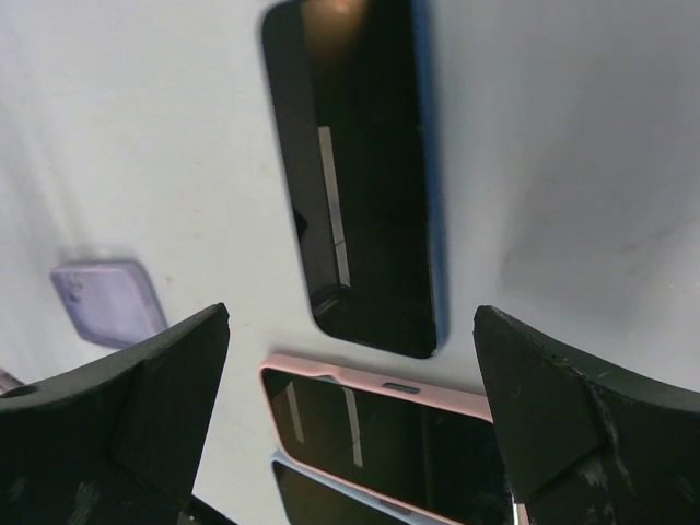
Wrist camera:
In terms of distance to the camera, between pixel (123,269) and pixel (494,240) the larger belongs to pixel (123,269).
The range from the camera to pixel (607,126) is 120 mm.
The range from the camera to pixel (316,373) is 223 mm.
